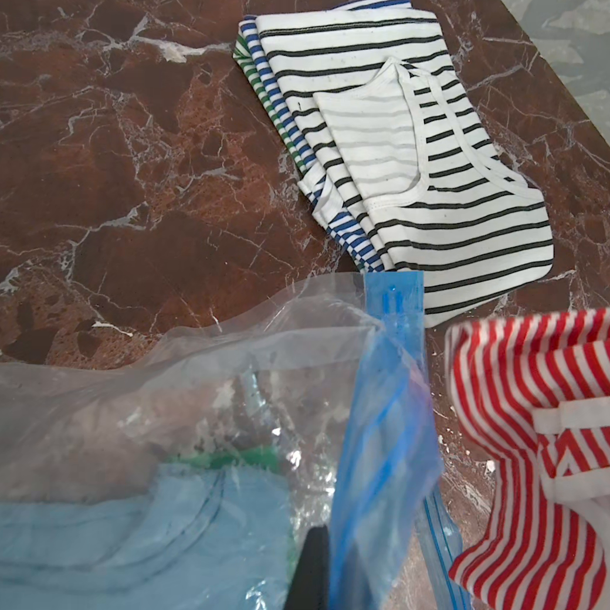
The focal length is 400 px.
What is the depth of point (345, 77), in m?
0.381
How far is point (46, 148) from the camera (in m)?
0.303
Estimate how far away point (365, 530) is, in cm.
8.6
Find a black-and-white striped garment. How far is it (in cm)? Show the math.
Pixel: (458, 215)
Edge pixels: (387, 61), (493, 297)
Span in the image = √((493 - 387)² + (297 - 61)²) = 259 px
Physical span ≈ 24.3 cm
Depth = focal length · physical span / span in the image = 400 · 24.3 / 259 = 37.5 cm
